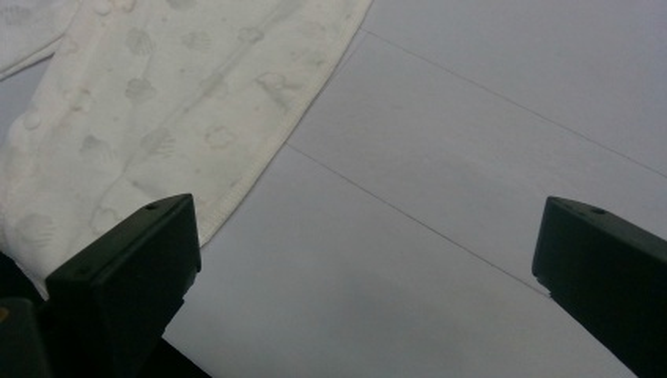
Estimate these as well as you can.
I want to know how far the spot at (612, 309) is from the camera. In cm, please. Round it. 7 cm
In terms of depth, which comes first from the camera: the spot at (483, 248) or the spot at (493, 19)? The spot at (483, 248)
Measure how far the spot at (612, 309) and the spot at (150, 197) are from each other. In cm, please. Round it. 18 cm
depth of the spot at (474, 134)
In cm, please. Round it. 19 cm
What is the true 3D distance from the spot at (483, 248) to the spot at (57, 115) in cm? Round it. 23 cm
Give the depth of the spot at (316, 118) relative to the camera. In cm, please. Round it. 19 cm
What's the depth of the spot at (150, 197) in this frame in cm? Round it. 17 cm
